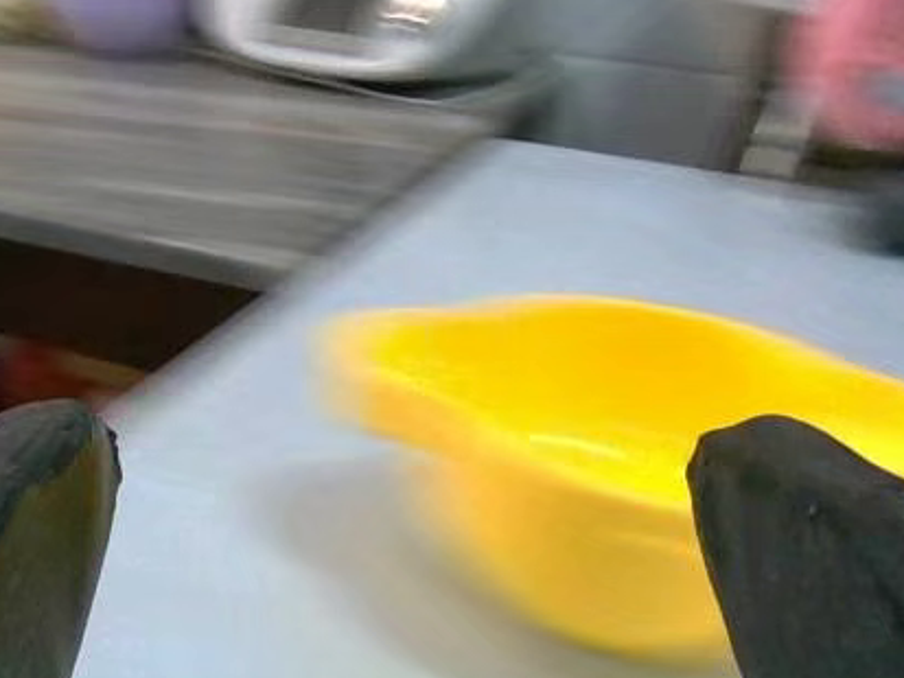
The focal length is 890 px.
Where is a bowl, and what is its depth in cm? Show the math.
Pixel: (119, 3)
Edge pixels: (53, 5), (187, 5)
Span in the image = 187 − 53 = 134 px
Actual span ≈ 12.6 cm
Distance from the camera = focal length × actual span ÷ span in the image = 890 × 12.6 ÷ 134 = 83.7 cm
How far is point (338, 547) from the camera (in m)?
0.235
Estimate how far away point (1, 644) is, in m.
0.069
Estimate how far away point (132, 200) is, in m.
0.498
